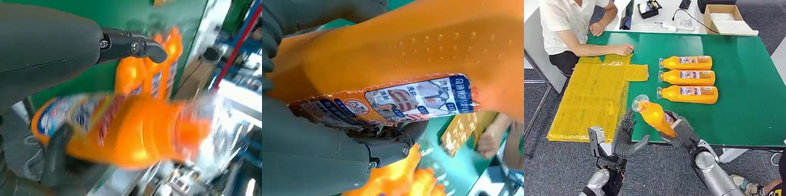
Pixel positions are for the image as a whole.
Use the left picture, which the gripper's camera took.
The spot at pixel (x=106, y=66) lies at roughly 403 millimetres from the camera.
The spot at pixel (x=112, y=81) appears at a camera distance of 449 millimetres.
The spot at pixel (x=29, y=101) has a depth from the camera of 271 millimetres.
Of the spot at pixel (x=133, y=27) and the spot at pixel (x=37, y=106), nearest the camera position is the spot at pixel (x=37, y=106).
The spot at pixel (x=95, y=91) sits 406 millimetres from the camera.
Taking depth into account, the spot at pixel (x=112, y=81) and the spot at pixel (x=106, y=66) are 56 millimetres apart.
